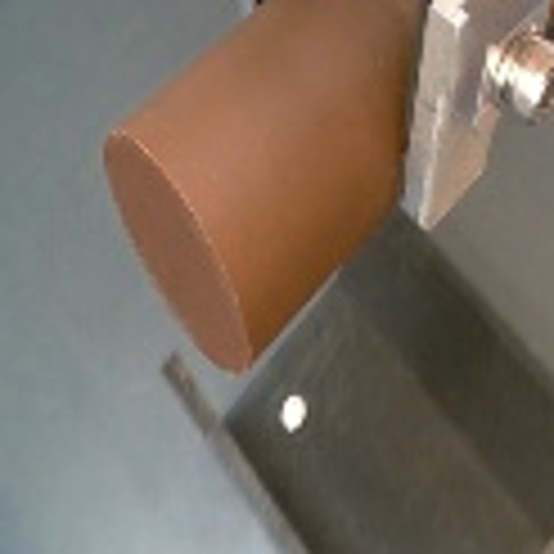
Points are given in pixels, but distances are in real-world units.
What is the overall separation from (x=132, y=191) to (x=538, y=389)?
185mm

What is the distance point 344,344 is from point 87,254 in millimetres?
133

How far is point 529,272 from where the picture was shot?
1.030ft

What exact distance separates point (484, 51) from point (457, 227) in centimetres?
21.7

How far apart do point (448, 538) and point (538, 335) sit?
0.079 meters

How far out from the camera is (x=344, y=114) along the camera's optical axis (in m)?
0.129

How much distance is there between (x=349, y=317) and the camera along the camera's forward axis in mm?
313

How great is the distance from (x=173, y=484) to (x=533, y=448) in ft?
0.492

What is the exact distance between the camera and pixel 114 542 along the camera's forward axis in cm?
30.6

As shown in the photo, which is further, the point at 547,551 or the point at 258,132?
the point at 547,551

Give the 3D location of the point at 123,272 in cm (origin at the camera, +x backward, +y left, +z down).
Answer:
(-34.6, 7.4, -0.2)

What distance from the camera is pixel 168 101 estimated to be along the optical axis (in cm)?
12.6

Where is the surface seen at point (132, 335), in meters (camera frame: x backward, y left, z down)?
(-0.334, 0.067, 0.020)

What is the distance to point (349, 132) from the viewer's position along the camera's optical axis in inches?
5.10

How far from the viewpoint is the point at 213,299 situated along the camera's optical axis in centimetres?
12.8

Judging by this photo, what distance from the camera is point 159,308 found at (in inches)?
13.25

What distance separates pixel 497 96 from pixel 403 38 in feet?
0.078

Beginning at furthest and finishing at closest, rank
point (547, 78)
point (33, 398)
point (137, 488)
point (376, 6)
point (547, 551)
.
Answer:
1. point (33, 398)
2. point (137, 488)
3. point (547, 551)
4. point (376, 6)
5. point (547, 78)

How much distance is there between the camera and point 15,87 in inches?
15.41

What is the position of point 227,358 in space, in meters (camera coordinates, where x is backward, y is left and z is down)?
(-0.139, 0.010, 0.012)

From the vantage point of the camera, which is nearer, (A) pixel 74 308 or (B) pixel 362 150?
(B) pixel 362 150

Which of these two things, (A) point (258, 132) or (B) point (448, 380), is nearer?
(A) point (258, 132)

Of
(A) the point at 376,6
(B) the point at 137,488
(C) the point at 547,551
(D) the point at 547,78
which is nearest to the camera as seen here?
(D) the point at 547,78
